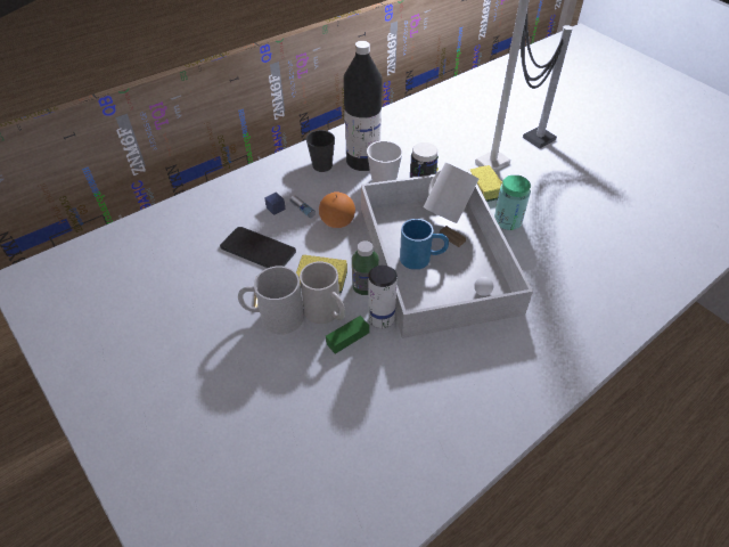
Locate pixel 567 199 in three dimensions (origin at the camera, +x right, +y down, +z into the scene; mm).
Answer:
(498, -180, 1414)

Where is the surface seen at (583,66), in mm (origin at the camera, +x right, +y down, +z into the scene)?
(701, -662, 1840)

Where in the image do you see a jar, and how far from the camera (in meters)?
(513, 202), 1.274 meters

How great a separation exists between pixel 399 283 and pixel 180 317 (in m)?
0.439

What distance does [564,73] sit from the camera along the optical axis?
181.1 centimetres

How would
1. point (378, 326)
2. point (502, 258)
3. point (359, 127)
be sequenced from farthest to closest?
point (359, 127) → point (502, 258) → point (378, 326)

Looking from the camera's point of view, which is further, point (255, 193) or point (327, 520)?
point (255, 193)

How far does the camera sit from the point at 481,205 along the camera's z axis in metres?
1.315

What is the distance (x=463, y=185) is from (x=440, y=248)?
14.9 centimetres

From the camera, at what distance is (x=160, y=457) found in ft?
3.256

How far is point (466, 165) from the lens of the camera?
1.501 m

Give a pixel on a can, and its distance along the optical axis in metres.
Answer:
[382, 295], 1.080 metres

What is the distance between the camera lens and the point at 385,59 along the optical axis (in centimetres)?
171.4

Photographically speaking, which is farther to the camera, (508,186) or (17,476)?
(17,476)

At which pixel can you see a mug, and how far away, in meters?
(277, 310), 1.098 meters

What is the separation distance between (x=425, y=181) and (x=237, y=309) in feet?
1.680

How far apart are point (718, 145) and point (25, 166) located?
1707 mm

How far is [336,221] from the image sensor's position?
4.277 ft

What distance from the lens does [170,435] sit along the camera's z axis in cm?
101.8

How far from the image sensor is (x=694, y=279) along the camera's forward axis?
1.240 meters
